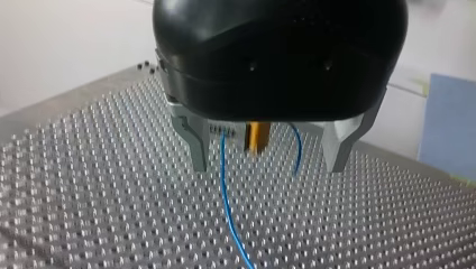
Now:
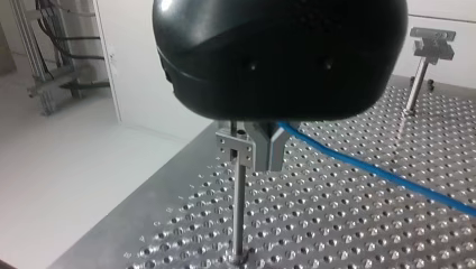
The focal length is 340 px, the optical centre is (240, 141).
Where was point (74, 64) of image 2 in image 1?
out of view
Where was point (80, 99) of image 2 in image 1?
out of view
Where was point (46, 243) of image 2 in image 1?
out of view
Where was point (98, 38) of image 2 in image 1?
out of view
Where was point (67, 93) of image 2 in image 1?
out of view
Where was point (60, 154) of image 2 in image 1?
out of view
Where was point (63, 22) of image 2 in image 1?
out of view
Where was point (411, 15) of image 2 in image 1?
hidden
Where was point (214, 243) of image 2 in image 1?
out of view
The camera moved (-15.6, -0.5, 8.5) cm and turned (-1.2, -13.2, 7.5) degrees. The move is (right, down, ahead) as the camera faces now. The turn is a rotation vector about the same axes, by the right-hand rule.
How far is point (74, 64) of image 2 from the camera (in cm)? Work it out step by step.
Same point in image 1: out of view, so can't triangulate
Estimated depth ≈ 198.6 cm
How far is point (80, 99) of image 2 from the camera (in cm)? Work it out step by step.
Same point in image 1: out of view, so can't triangulate
Estimated depth ≈ 209.7 cm
